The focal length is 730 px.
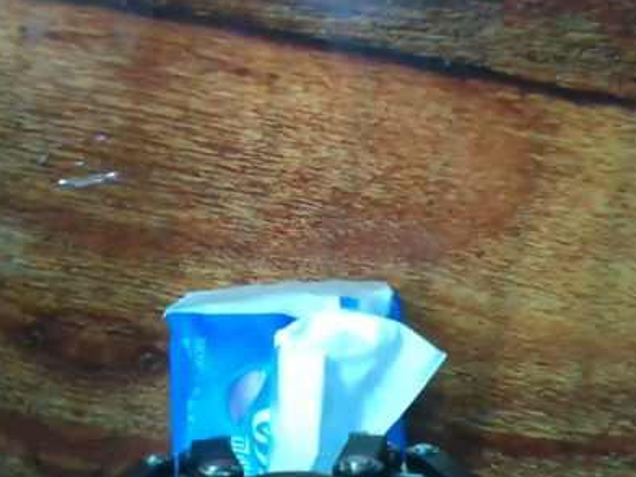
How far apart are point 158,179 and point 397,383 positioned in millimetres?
146

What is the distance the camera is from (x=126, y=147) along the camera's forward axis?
0.341m

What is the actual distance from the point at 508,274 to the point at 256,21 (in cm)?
16.3

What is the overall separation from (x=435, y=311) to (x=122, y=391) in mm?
149

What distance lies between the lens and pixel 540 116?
33.6 centimetres

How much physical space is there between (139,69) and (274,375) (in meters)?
0.158

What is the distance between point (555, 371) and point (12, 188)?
264 mm

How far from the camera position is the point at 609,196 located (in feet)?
1.096

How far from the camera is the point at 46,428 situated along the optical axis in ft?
1.119

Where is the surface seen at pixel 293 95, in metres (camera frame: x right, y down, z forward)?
(-0.011, -0.066, 0.339)

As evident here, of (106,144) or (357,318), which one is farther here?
(106,144)

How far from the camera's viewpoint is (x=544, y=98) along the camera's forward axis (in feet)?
1.101

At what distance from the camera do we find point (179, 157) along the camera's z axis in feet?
1.116

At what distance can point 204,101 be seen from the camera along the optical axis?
0.340m

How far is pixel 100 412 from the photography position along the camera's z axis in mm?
341

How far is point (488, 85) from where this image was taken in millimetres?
336

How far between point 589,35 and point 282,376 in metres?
0.207

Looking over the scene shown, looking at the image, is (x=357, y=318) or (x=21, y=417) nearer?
(x=357, y=318)

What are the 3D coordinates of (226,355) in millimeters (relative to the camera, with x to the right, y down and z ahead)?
(-36, 47, 293)

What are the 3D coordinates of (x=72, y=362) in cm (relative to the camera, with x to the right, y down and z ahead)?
(-11.5, 5.8, 34.1)
